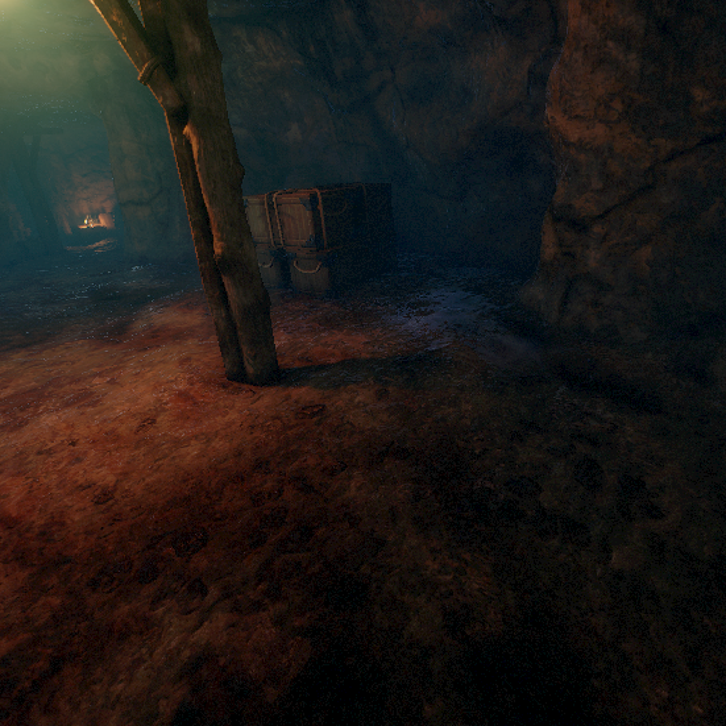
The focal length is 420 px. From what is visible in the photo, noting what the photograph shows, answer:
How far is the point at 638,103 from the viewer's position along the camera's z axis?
13.5ft

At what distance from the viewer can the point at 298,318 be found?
6.38 m

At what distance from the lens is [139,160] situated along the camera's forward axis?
35.8 feet

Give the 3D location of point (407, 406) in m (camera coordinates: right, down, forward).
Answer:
(0.41, 0.38, 3.82)

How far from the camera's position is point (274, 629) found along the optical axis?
2058 mm

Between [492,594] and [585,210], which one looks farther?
[585,210]

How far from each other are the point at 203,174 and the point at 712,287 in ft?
17.0

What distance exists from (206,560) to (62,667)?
28.3 inches

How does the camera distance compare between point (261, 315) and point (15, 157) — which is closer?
point (261, 315)

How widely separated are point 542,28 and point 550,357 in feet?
16.3

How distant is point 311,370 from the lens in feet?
15.3

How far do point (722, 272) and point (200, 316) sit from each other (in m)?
6.82

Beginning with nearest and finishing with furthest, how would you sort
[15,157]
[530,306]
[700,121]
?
[700,121] < [530,306] < [15,157]

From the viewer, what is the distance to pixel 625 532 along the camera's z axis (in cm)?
241

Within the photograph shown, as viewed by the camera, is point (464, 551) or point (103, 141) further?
point (103, 141)

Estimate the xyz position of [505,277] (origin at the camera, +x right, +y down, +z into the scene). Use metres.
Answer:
(2.48, -1.50, 7.20)

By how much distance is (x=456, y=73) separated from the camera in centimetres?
788

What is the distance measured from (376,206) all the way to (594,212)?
4085 mm

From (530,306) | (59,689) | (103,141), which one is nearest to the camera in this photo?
(59,689)

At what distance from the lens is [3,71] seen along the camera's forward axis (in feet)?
32.6

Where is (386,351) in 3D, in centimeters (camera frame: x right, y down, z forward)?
(28, -15, 489)

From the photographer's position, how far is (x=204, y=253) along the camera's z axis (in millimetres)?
4028

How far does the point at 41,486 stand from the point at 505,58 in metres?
8.13
